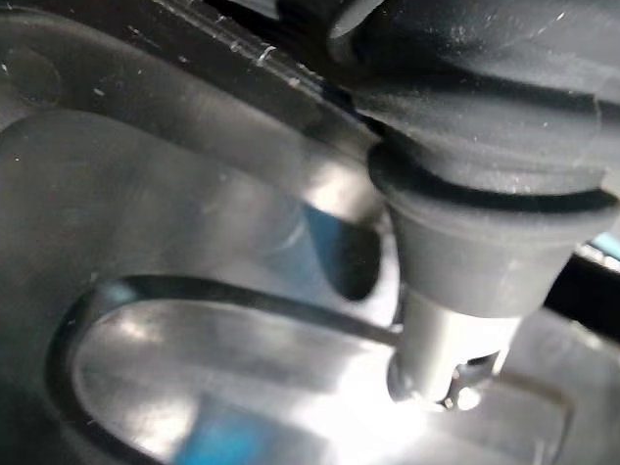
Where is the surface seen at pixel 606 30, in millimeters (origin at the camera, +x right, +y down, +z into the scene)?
(53, -36, 51)

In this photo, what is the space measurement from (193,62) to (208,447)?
165 mm

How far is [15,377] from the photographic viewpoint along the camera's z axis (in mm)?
117

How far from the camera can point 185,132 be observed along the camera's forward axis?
95 mm

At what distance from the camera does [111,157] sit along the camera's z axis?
0.098 metres

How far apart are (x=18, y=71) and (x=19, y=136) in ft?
0.062

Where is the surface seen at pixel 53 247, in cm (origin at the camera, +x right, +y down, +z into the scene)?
(-9.1, 0.5, 10.8)

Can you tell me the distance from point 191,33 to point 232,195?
0.048 m

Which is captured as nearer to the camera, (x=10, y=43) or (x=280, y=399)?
(x=10, y=43)

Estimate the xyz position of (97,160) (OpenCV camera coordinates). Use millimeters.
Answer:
(-68, -23, 98)

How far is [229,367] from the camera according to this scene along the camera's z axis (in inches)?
5.03

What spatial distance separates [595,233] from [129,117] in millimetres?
126

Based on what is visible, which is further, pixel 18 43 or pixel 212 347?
pixel 212 347

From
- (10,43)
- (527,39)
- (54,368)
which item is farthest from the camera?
(54,368)

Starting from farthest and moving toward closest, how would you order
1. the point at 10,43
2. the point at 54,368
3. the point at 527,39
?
the point at 54,368
the point at 10,43
the point at 527,39

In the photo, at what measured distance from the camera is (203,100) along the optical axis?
90 millimetres

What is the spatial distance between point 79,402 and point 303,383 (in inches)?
3.62

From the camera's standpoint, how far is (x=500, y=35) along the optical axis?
4.7cm

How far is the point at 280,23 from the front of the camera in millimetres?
86

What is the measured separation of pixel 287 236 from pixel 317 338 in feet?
0.142

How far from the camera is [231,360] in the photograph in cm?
12.5

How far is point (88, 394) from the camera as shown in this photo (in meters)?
0.123
